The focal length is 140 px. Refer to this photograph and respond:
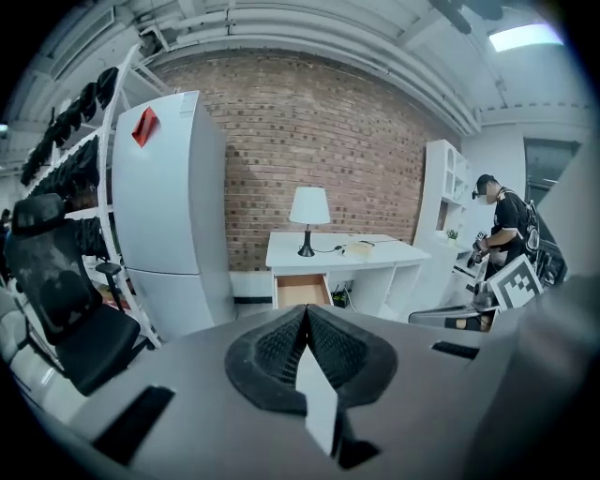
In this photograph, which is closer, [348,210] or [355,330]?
[355,330]

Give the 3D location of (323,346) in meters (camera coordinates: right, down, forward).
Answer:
(0.015, 0.075, 0.084)

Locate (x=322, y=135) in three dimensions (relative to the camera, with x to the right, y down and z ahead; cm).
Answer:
(17.1, -88.6, 105.0)

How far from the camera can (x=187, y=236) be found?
53.0 cm

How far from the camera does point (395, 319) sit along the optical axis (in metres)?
1.07

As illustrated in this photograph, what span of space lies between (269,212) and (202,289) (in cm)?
76.4

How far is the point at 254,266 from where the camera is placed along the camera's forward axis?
1.27 metres

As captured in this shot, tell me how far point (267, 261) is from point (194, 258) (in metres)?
0.35

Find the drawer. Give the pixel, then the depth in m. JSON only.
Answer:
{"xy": [302, 290], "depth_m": 0.839}

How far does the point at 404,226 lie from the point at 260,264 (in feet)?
5.64

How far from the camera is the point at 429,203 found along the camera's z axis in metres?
1.31

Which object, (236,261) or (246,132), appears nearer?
(246,132)

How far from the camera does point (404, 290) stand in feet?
3.52

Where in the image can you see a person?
(506, 220)

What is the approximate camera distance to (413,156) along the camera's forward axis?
128.2 cm

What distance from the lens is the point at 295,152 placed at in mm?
1056

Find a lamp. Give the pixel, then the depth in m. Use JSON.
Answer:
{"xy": [308, 209], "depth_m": 0.651}

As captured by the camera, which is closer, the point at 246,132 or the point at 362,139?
the point at 246,132

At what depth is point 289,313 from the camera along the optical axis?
0.301 feet

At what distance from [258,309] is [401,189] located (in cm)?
199.8
